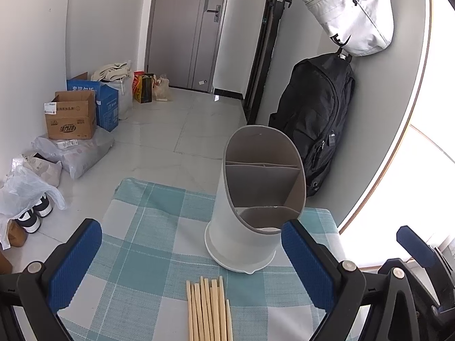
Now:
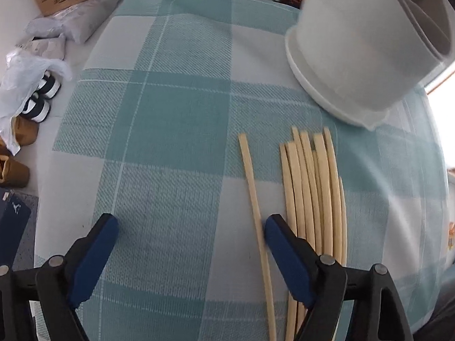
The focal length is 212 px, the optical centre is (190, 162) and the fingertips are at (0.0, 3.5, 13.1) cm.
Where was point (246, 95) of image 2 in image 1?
[178, 261]
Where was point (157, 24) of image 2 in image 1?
[138, 213]
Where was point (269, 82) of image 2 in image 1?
[192, 254]
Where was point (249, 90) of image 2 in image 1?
[181, 258]
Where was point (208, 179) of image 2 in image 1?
[155, 297]
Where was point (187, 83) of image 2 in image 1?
[150, 252]
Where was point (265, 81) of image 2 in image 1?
[190, 254]
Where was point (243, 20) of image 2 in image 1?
[186, 213]
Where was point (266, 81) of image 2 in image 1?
[191, 253]
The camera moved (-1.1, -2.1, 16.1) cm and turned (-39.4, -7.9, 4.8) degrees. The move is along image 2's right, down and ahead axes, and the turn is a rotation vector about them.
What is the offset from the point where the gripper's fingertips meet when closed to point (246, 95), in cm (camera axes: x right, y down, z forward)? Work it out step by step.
Same point in image 1: (178, 261)
Lens distortion: too large to triangulate
Depth ≈ 13.9 cm
Right of the camera ≈ 3.9 cm
Down from the camera ≈ -4.7 cm
Offset = (right, down, depth) − fingertips = (3.9, -4.7, 13.9) − (0.0, 3.5, 13.1) = (3.9, -8.2, 0.8) cm
Would the fingertips close on that exact spot? no
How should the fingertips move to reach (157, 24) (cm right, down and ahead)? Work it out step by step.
Same point in image 1: (138, 213)
Lens distortion: too large to triangulate
Depth ≈ 16.1 cm
Right of the camera ≈ -3.0 cm
Down from the camera ≈ -12.6 cm
Offset = (right, down, depth) − fingertips = (-3.0, -12.6, 16.1) − (0.0, 3.5, 13.1) = (-3.0, -16.1, 3.0) cm
Would the fingertips close on that exact spot? no
